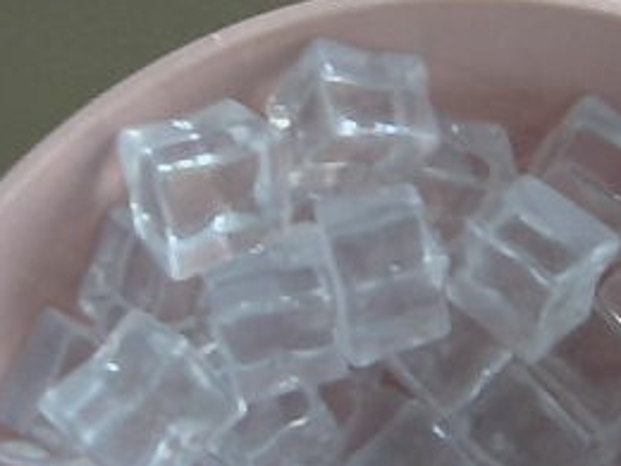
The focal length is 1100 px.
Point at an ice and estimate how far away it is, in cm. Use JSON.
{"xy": [208, 178], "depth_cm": 19.4}
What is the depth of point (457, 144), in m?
0.21
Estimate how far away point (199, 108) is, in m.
0.19
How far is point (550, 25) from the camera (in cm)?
20.0
